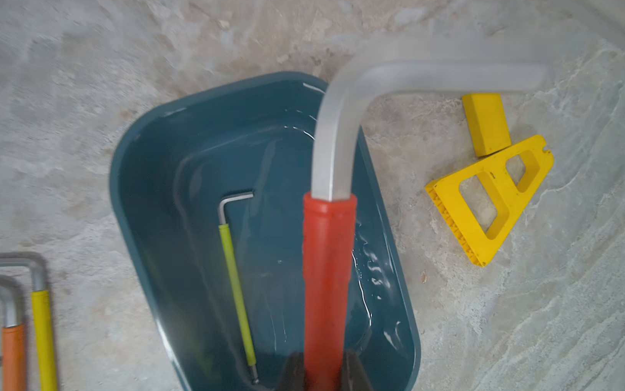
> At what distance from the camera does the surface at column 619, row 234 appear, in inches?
About 11.3 inches
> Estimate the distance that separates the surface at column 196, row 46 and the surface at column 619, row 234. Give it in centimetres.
About 49.2 centimetres
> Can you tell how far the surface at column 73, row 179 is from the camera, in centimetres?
About 22.1 centimetres
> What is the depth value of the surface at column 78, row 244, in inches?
About 8.7 inches
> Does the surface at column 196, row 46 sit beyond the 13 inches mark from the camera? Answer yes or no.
No
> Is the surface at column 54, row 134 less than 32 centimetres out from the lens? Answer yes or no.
Yes
